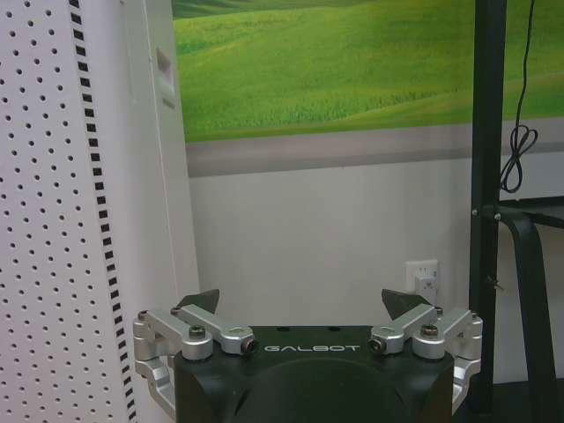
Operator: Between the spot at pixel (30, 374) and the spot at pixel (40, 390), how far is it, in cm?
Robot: roughly 2.0 cm
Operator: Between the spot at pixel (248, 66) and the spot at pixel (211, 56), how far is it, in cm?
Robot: roughly 9.2 cm
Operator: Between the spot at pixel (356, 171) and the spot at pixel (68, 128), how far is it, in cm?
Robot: roughly 67.1 cm
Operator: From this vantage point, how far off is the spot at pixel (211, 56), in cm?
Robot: It's about 82.3 cm away.
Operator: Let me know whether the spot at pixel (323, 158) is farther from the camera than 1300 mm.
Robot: no
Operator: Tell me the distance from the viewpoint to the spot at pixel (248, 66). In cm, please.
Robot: 82.8 cm, roughly.
